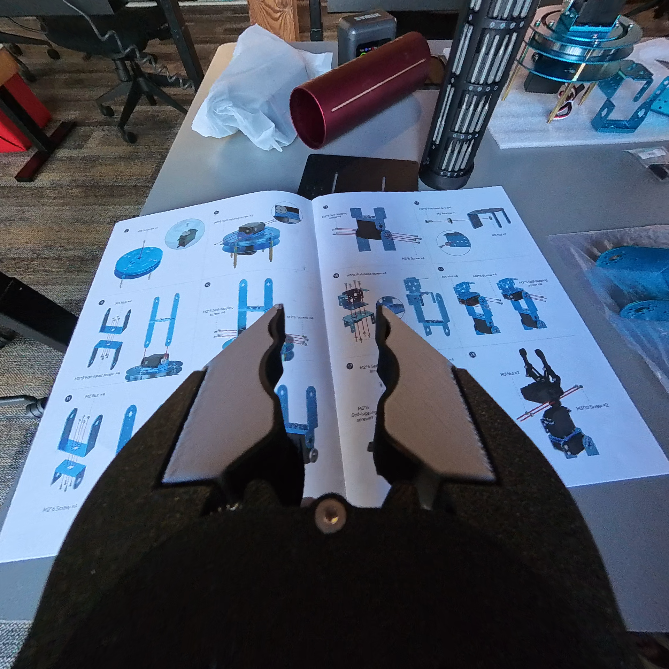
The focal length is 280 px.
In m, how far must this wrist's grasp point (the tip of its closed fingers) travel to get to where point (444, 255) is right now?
0.16

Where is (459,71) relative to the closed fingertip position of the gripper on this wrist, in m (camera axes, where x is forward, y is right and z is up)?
(0.077, 0.102, 0.201)

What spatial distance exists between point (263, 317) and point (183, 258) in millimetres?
187

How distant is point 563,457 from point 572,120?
0.43m

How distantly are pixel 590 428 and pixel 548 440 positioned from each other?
0.104ft

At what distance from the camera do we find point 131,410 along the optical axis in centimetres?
19.6

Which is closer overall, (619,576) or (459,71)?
(619,576)

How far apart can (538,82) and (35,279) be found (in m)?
1.80

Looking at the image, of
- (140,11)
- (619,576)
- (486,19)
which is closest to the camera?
(619,576)

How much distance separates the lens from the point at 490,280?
0.823 feet

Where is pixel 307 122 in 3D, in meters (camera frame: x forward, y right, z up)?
(0.349, -0.034, 0.264)

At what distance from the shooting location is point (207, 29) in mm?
2523

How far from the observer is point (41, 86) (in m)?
2.04

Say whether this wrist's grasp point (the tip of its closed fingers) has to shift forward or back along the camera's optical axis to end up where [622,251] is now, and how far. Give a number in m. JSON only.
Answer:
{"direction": "forward", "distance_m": 0.086}

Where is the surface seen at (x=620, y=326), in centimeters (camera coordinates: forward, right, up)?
(22.7, 23.1, 0.6)

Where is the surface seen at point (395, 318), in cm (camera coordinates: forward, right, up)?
(12.1, 2.6, 0.7)

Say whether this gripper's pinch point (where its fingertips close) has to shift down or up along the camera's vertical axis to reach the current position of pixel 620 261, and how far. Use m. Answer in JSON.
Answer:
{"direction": "up", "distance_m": 0.050}

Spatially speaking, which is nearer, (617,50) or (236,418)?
(236,418)

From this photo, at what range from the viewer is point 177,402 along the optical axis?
0.08 meters

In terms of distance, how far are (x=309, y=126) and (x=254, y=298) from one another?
26.4cm

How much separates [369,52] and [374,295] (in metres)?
0.31

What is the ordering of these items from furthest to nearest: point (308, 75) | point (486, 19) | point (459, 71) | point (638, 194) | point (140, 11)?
point (140, 11), point (308, 75), point (638, 194), point (459, 71), point (486, 19)

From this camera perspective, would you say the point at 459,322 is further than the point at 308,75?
No

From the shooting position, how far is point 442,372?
9.1 cm

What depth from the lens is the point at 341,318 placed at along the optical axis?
0.749ft

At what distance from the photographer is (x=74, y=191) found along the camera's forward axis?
1.50 m

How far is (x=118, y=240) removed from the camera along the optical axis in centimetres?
28.0
